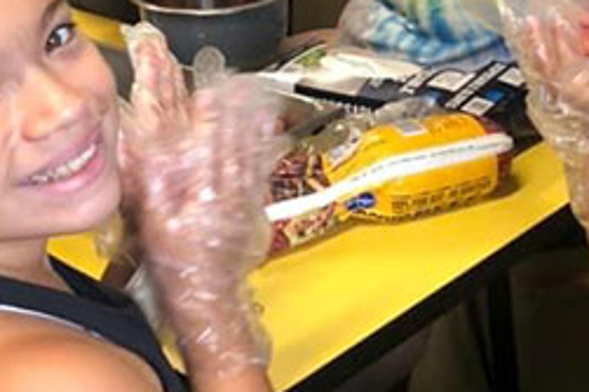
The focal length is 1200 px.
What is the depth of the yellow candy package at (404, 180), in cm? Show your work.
Opposite edges: (274, 194), (511, 138)
Real size ≈ 25.8 cm
Size in the image = √((511 - 274)² + (194 - 138)²) = 244 px
Depth = focal length × real size / size in the image = 1200 × 25.8 / 244 = 126.9 cm
